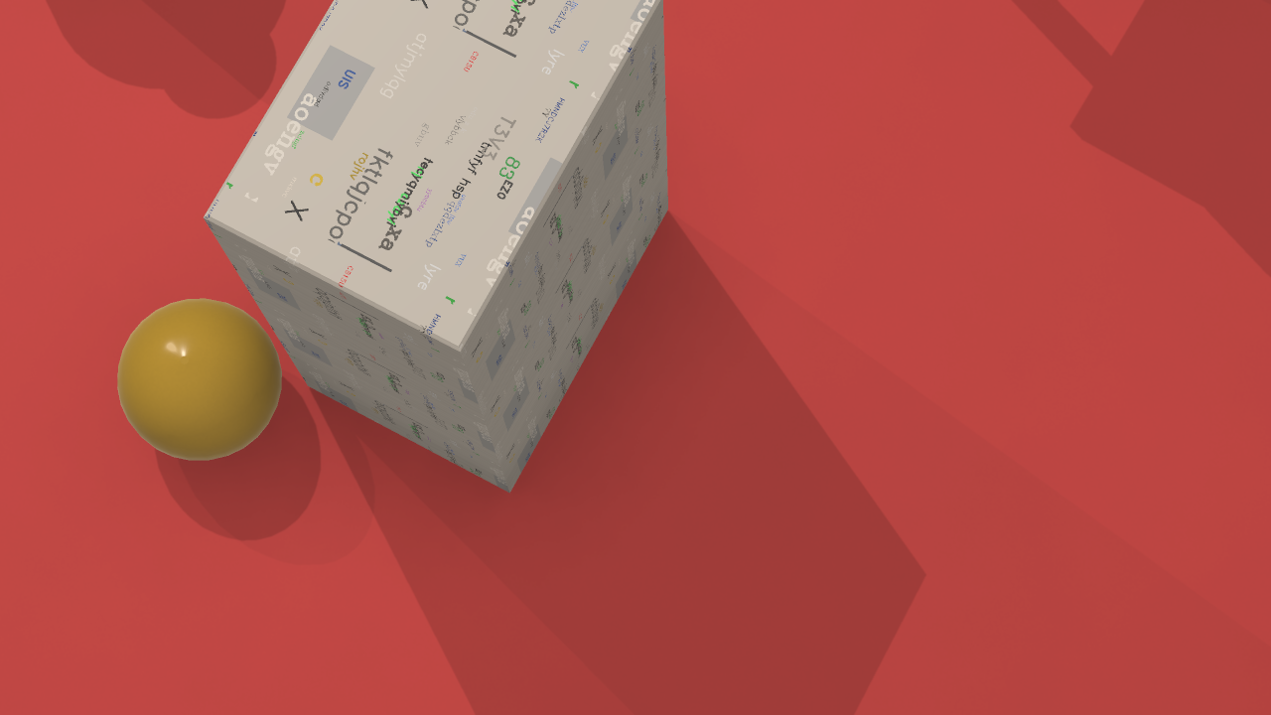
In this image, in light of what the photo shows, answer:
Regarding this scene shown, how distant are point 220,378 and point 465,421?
77mm

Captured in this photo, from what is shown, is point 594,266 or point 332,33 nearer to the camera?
point 332,33

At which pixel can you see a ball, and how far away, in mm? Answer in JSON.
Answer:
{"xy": [199, 379], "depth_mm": 659}

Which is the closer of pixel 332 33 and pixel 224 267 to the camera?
pixel 332 33

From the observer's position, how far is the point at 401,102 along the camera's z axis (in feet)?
1.82

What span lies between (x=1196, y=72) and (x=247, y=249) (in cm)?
29.4

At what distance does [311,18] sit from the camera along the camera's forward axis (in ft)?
2.39

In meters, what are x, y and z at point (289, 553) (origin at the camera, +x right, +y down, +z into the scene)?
(-0.093, 0.052, 0.691)

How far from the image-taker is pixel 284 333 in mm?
637

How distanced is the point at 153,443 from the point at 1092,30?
282mm

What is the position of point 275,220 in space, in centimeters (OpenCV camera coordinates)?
(-7.6, -2.9, 54.8)

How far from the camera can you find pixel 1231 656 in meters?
0.68

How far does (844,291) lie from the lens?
0.70 meters

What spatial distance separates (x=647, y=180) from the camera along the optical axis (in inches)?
25.85

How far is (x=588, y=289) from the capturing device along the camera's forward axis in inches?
25.68

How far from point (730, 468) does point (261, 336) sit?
13.0 centimetres

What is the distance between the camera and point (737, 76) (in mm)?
721

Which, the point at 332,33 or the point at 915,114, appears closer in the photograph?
the point at 332,33
